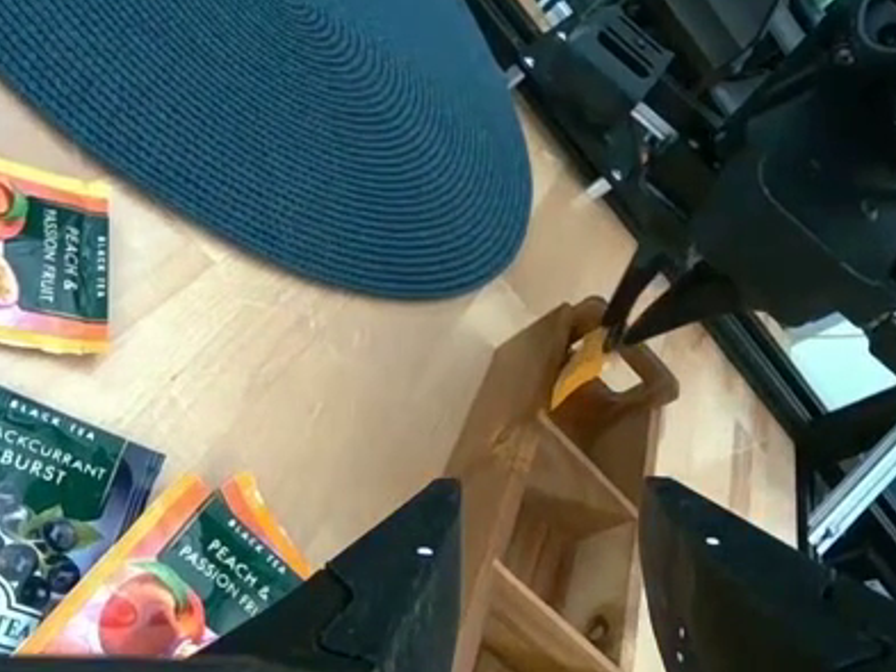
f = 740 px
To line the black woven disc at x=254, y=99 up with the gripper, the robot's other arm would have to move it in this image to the right.
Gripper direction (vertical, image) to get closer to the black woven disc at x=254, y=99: up.
